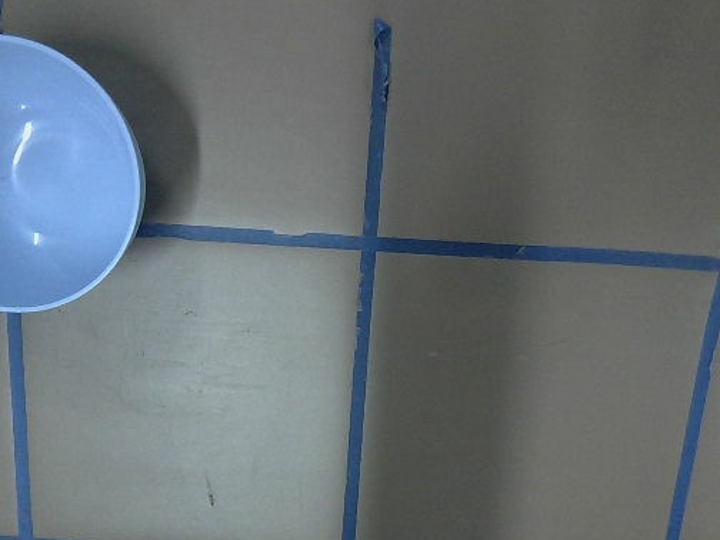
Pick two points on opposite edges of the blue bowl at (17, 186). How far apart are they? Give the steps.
Real span ≈ 16.0 cm
Opposite edges: (15, 37), (15, 310)
Span in the image = 310 - 37 = 273 px
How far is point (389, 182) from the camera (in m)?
0.47
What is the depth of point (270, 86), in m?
0.46
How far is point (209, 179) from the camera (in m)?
0.47
